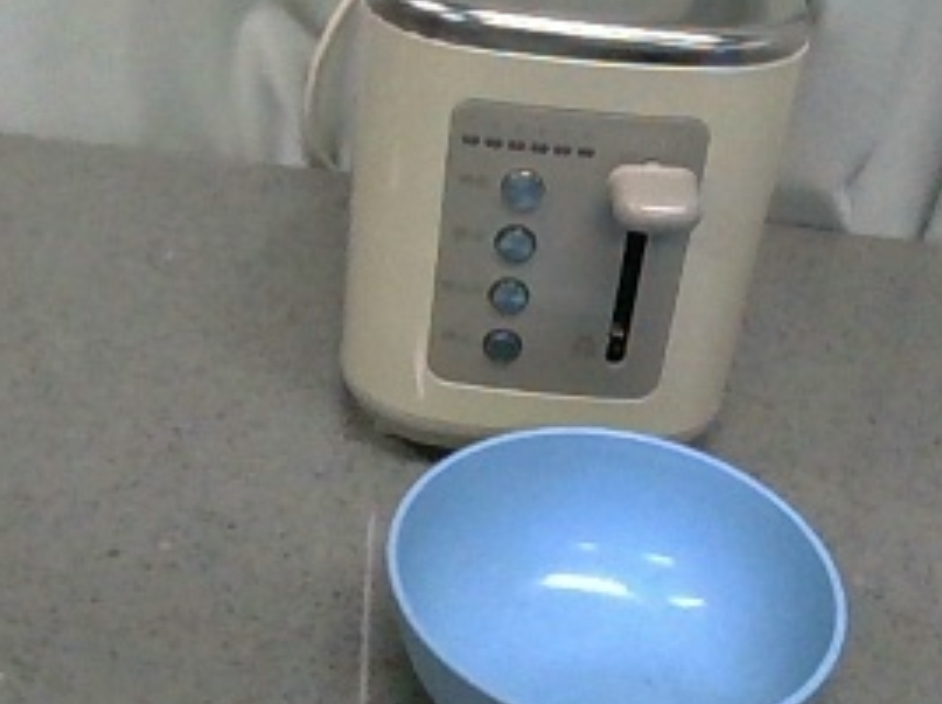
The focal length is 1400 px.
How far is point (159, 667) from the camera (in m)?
0.443
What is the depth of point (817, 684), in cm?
37.0
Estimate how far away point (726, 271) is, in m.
0.489
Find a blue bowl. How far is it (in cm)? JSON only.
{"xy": [625, 614], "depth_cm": 46.6}
